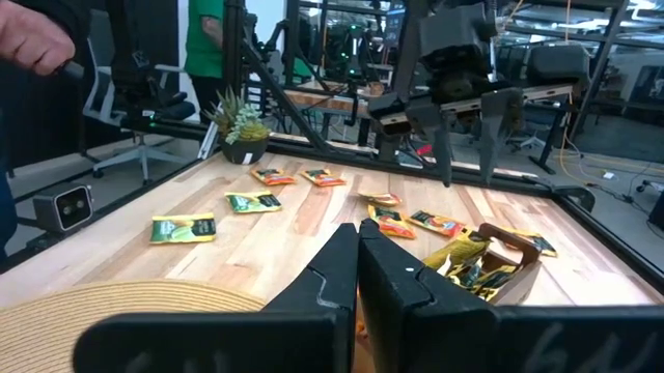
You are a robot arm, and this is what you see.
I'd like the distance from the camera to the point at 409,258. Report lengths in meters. about 0.079 meters
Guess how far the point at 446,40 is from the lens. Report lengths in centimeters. about 27.2 centimeters
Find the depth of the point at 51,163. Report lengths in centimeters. about 256.9 centimeters
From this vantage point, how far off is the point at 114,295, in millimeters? about 313 millimeters
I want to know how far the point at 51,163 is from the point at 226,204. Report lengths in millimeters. about 2863 millimeters
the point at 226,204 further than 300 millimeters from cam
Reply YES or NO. YES
